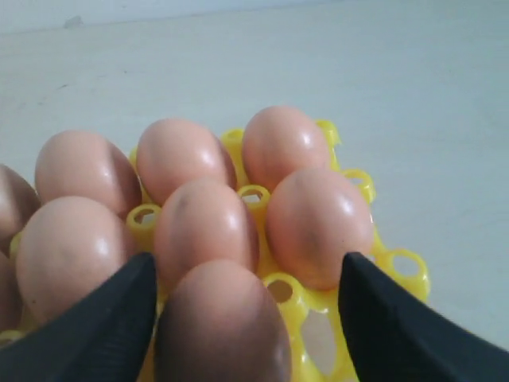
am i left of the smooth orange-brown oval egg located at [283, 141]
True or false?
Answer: True.
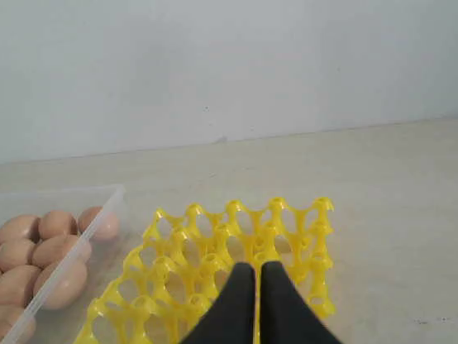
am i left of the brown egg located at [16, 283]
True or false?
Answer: False.
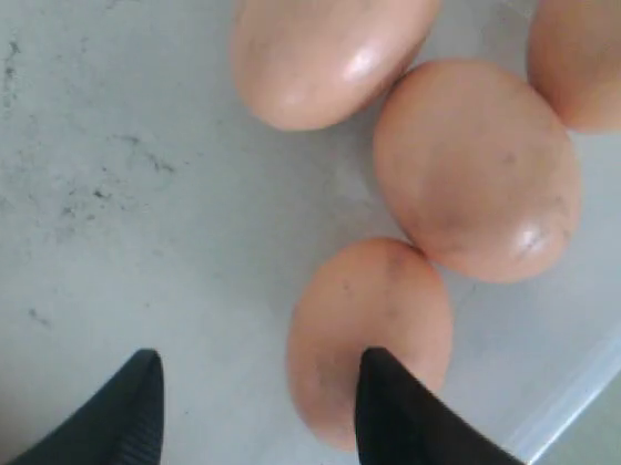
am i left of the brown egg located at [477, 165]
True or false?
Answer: True.
